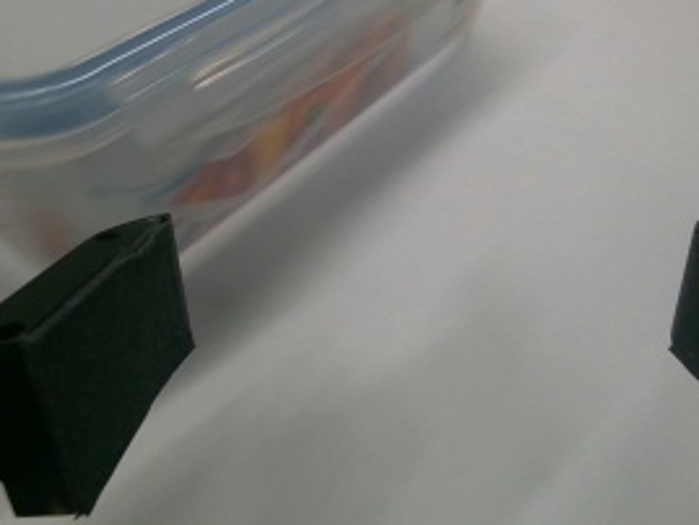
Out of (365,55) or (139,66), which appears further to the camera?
(365,55)

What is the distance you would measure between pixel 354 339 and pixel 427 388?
2.2 cm

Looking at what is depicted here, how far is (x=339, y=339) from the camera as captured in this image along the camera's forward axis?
140mm

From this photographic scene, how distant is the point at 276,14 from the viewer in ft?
0.372

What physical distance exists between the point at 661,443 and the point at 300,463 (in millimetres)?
89

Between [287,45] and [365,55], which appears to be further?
[365,55]

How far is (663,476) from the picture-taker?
0.130 m

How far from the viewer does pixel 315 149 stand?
0.577ft

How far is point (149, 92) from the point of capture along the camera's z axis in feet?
0.319

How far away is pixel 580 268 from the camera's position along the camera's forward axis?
0.535 feet

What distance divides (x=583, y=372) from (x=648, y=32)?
182mm

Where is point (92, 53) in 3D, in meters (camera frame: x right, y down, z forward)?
(-0.039, -0.032, 0.090)

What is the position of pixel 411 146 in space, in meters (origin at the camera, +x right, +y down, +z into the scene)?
(0.021, -0.038, 0.183)

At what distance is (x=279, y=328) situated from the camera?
14.0 cm

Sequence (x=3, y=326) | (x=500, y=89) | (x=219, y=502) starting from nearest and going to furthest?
1. (x=3, y=326)
2. (x=219, y=502)
3. (x=500, y=89)

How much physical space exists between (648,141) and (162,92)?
176mm

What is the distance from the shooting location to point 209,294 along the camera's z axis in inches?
5.65

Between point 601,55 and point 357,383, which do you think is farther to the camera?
point 601,55

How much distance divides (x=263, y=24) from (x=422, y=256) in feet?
0.245

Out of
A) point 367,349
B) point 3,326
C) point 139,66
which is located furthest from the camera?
point 367,349

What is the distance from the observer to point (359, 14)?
14.1 cm

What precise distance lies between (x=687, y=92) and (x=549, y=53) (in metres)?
0.060

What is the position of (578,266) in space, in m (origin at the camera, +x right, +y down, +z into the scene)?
(0.068, 0.001, 0.163)
